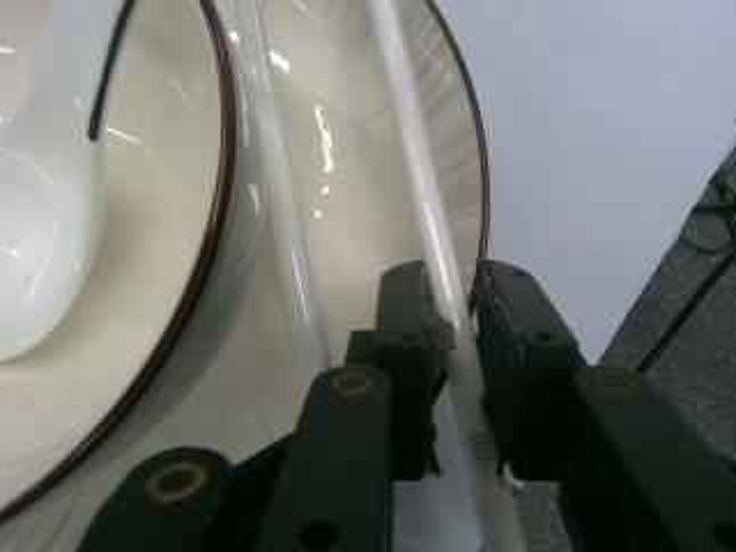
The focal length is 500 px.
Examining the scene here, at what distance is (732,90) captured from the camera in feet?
0.461

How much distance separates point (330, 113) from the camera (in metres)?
0.118

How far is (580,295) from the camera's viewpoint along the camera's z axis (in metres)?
0.135

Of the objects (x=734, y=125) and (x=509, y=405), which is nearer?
(x=509, y=405)

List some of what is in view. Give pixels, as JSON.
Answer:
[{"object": "bowl", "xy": [217, 196]}]

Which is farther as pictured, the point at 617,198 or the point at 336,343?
the point at 617,198

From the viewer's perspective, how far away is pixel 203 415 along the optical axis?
12.7 cm

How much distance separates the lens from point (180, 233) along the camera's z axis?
0.125m

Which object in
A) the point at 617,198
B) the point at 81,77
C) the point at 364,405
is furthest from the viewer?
the point at 617,198

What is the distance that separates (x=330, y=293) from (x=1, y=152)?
0.074m

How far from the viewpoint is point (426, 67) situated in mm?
101

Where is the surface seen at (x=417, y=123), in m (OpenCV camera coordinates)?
(0.010, -0.031, 0.100)

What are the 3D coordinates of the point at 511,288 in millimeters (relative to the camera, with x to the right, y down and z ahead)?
(26, 2, 88)

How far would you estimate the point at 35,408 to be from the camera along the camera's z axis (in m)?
0.116

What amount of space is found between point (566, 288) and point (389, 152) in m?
0.063

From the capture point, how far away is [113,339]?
12.3cm

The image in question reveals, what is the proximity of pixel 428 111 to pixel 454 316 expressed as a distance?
44 mm

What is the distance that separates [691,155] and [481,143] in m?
0.087
